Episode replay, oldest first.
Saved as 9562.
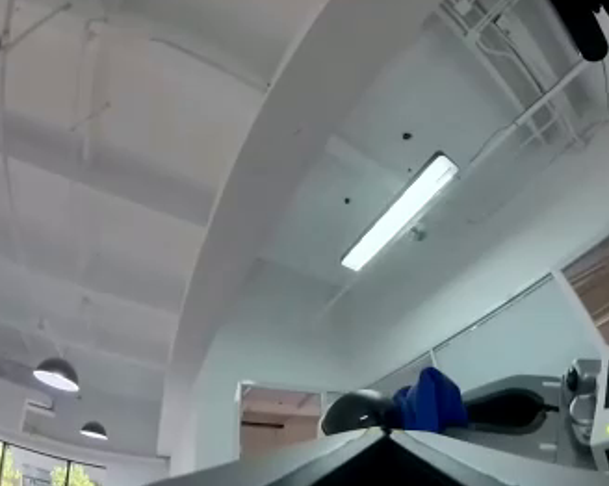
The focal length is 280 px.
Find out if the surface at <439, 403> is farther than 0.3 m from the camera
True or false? false
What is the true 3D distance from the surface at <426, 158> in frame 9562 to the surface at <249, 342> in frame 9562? 2.61 m
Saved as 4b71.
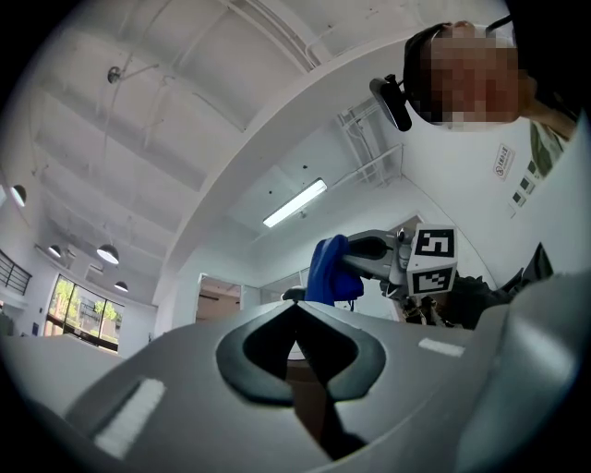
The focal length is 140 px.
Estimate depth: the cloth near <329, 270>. 0.21 m
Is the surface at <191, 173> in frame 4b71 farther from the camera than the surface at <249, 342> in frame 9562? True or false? false
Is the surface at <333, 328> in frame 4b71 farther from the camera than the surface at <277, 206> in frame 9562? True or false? false
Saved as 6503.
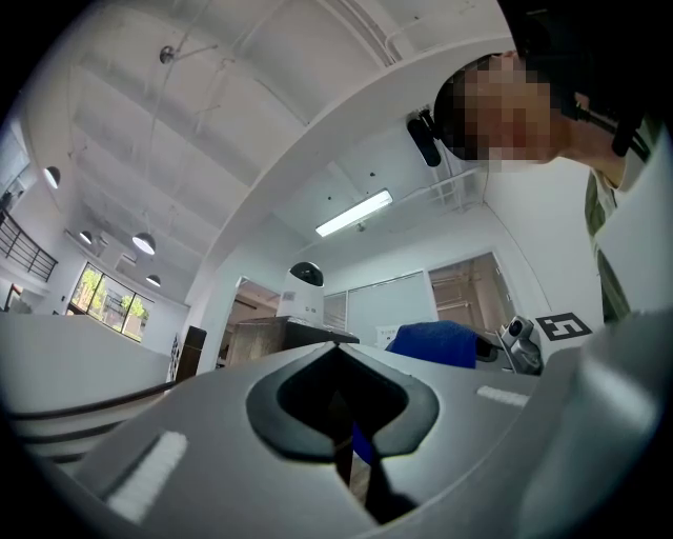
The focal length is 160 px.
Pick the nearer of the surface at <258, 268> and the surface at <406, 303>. the surface at <406, 303>
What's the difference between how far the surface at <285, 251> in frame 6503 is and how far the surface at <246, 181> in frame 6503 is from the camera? 1.23 m
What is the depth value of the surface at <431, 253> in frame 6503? 2.21 m
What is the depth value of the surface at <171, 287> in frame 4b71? 2.11 m
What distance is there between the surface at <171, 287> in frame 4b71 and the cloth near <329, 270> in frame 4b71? 3.30 m
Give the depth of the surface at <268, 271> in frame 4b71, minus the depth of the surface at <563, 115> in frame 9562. 1.61 m
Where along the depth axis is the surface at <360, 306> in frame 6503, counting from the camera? 2.52 m
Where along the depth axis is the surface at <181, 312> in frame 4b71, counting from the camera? 1.79 m
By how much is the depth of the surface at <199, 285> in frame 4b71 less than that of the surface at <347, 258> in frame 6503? 0.94 m
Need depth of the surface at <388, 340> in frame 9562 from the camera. 2.88 m
